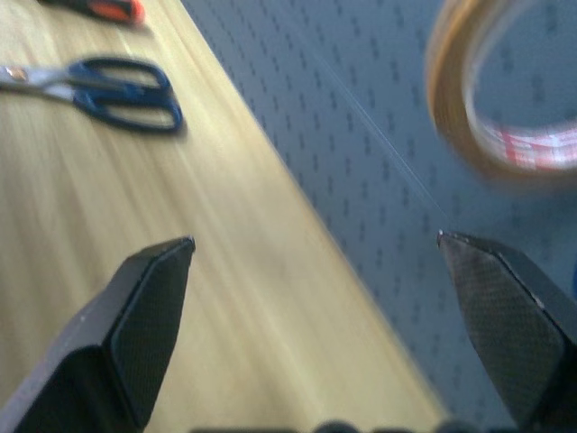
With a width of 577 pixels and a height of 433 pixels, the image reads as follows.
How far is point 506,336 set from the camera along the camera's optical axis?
0.074 metres

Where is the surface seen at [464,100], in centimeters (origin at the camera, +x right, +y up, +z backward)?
(6.9, 4.4, -13.4)

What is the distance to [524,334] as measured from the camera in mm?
68

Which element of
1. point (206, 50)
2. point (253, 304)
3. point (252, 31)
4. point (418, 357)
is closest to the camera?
point (253, 304)

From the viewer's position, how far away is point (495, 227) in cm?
21.7

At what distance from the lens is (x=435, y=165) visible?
0.772 feet

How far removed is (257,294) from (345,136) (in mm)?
140

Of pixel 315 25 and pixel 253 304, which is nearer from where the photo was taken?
pixel 253 304

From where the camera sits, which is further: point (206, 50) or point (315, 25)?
point (206, 50)

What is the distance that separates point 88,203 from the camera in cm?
21.8

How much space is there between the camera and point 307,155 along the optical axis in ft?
1.032

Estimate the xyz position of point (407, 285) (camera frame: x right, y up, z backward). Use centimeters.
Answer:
(9.4, -5.3, -27.1)

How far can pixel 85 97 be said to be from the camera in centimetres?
25.7

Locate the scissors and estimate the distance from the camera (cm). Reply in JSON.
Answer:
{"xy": [118, 88], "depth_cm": 27.6}

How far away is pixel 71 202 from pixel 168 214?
0.058m

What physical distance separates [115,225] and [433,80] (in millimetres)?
191

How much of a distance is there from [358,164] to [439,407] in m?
0.197

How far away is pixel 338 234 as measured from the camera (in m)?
0.307
